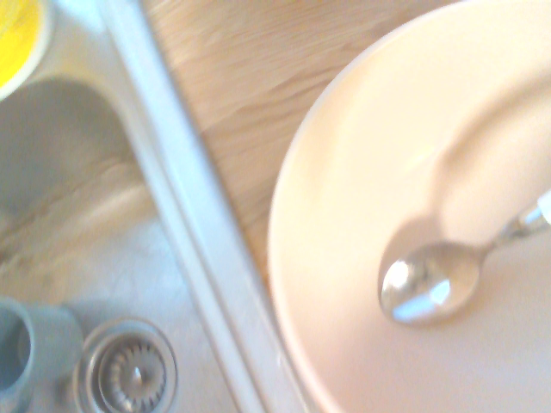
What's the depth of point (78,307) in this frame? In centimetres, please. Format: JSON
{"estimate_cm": 56.0}
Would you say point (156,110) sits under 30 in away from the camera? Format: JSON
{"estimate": true}
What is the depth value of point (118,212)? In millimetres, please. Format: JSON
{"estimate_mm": 556}
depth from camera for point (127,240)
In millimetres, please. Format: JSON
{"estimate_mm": 556}
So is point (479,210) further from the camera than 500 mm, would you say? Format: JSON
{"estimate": false}
